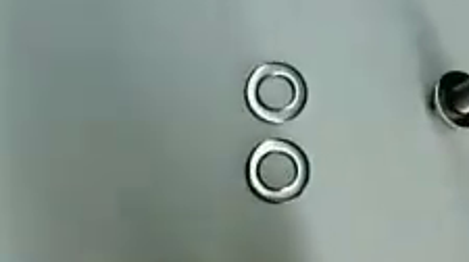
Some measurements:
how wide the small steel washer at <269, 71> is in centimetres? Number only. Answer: 2
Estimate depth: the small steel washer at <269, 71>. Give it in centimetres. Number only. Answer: 14
